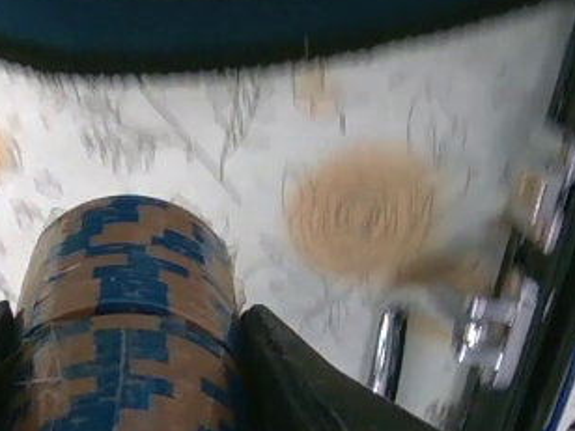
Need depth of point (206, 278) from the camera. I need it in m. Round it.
Approx. 0.13 meters.
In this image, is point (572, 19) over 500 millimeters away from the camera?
No.
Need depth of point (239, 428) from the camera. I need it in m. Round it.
Approx. 0.11 meters.
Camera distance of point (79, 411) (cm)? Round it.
Approx. 10 centimeters.
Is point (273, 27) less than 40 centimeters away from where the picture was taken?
Yes.
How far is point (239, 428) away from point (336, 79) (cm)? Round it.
Approx. 15 centimeters.
